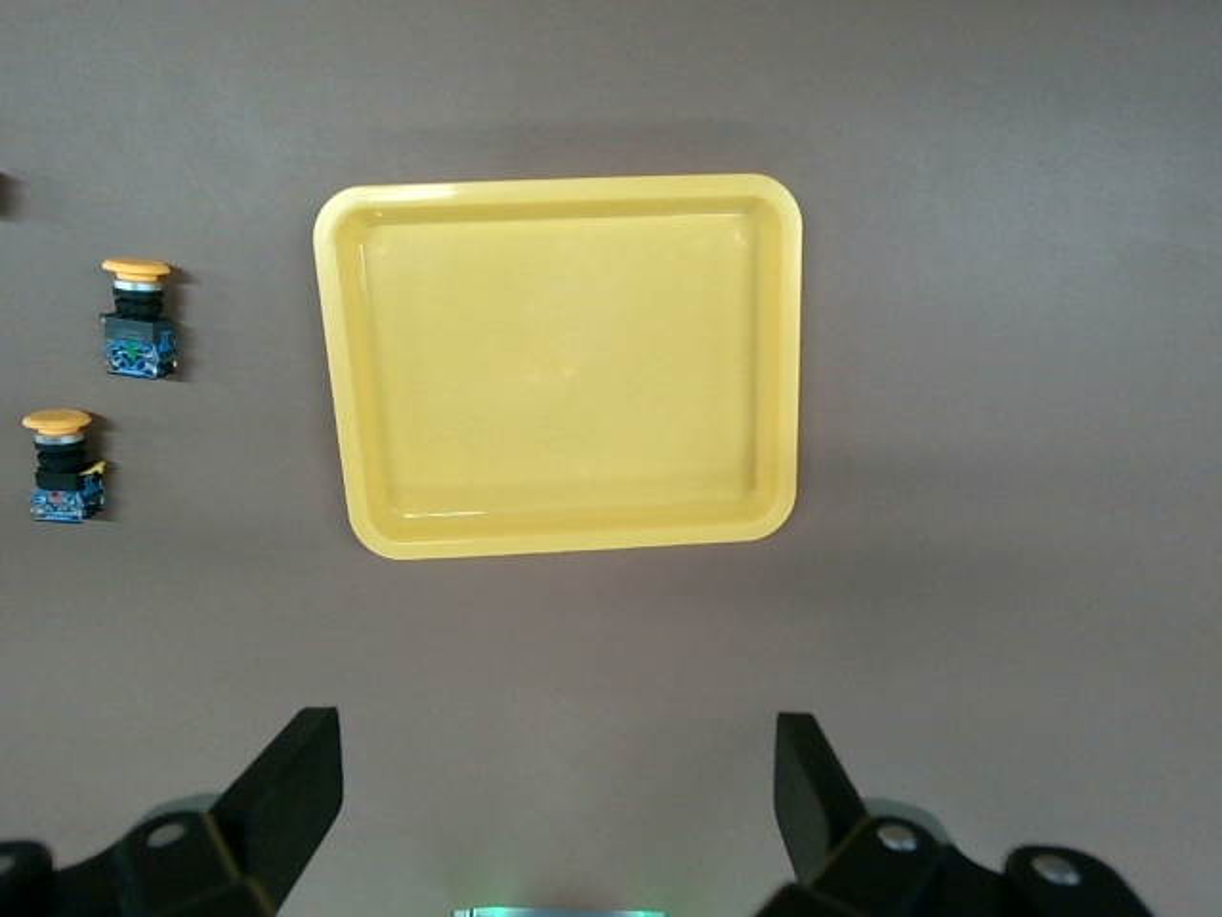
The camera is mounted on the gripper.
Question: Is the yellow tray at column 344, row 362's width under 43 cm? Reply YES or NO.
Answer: YES

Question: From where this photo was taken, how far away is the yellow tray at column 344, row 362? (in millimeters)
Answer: about 513 mm

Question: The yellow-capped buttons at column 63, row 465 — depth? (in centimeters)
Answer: about 52.2 cm

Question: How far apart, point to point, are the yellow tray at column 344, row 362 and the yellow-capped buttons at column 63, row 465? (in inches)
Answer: about 8.6 in

